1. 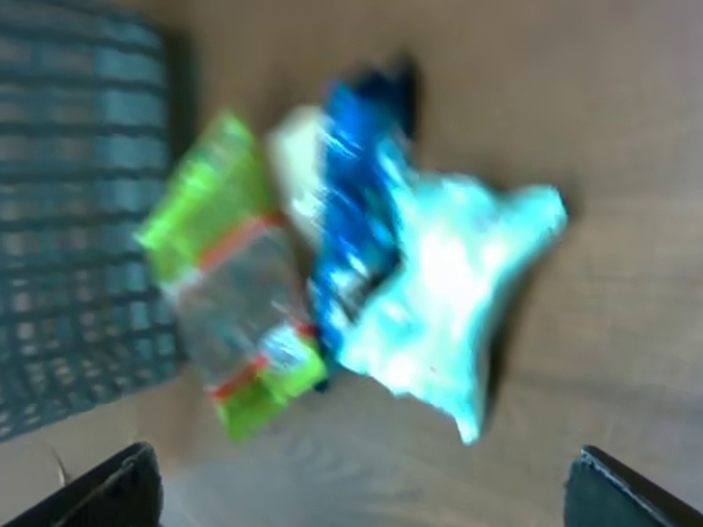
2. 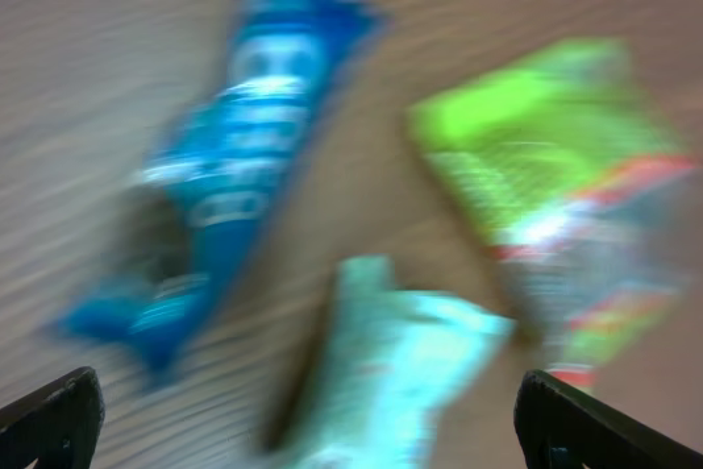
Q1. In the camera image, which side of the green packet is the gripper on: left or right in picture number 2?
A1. Left.

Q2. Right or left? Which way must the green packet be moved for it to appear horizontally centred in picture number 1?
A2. Right.

